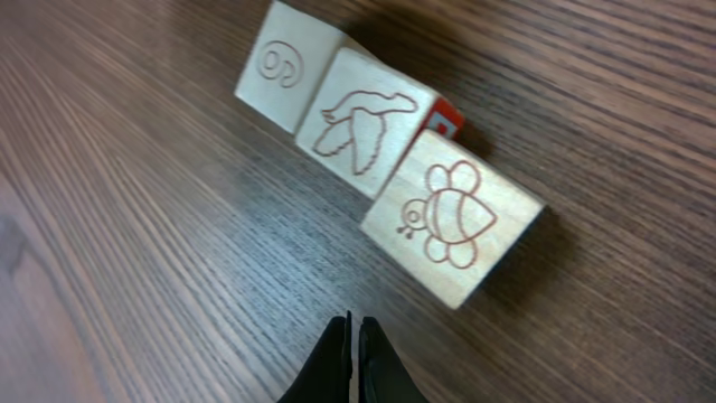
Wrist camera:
Can I get the width of the pale wooden cube @ (451,214) (cm)?
About 2.9 centimeters.
Work out how far the pale wooden cube @ (451,214) is from the camera's viewpoint. [cm]
About 7.9 centimeters.
